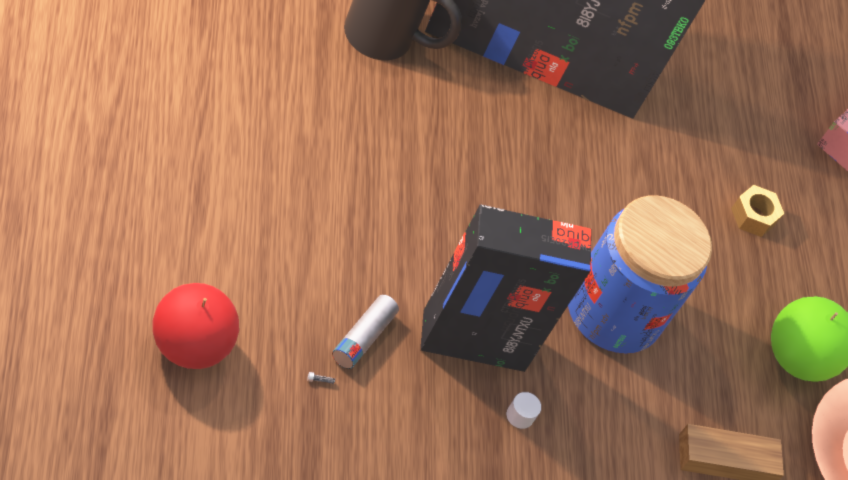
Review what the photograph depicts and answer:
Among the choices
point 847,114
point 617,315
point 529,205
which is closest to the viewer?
point 617,315

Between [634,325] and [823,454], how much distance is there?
0.200 meters

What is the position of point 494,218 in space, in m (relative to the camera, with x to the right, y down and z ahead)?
(0.054, -0.017, 1.468)

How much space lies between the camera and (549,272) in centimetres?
147.2

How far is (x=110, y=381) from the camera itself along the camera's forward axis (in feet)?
4.885

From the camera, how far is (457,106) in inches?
68.28

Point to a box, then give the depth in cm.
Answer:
(505, 288), 149.5 cm

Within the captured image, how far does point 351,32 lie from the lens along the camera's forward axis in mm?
1731

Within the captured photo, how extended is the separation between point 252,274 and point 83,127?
19.4 cm

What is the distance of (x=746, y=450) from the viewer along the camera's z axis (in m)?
1.592

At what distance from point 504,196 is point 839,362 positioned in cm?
32.5

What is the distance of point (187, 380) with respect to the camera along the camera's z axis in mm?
1508

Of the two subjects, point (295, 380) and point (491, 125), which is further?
point (491, 125)

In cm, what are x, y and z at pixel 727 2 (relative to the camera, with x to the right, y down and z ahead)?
(30.3, -23.7, 190.1)

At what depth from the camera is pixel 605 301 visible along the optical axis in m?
1.584

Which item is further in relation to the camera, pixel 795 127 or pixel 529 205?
pixel 795 127

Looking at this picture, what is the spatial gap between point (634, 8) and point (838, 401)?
38.6 cm

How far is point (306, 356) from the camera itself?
1.549m

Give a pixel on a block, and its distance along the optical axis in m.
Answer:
(730,454), 1.586 m
